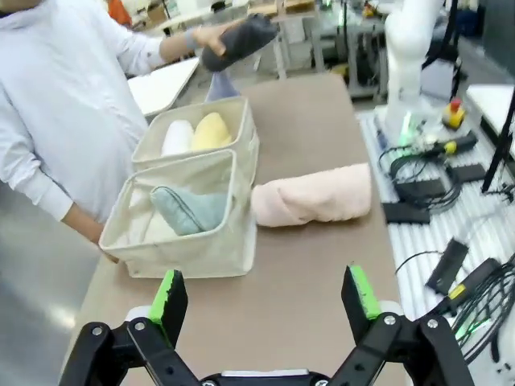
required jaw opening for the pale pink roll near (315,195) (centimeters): 9.1
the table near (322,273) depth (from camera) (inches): 20.0
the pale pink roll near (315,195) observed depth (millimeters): 535
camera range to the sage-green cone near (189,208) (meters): 0.482
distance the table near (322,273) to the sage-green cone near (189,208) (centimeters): 26.3
